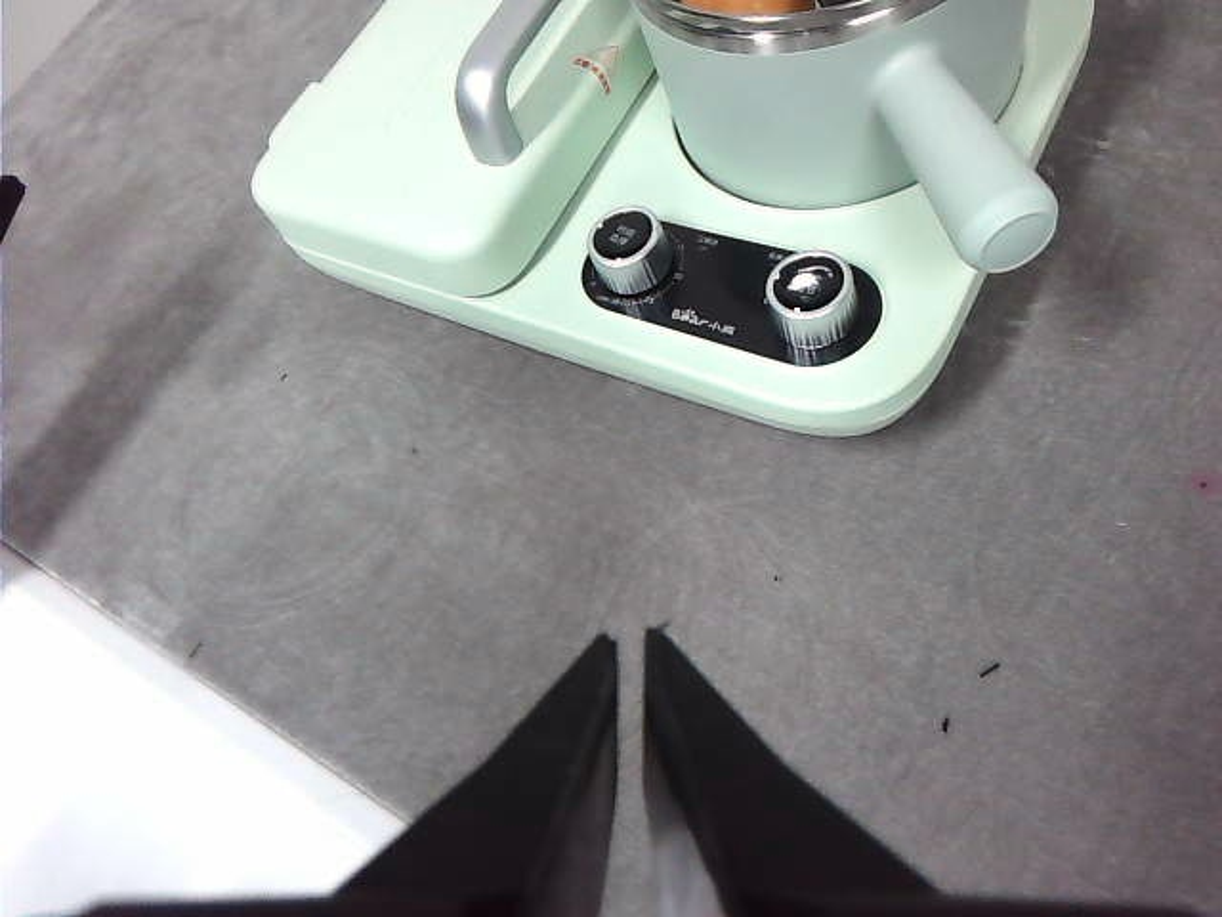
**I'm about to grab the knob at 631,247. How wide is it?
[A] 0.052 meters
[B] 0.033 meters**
[B] 0.033 meters

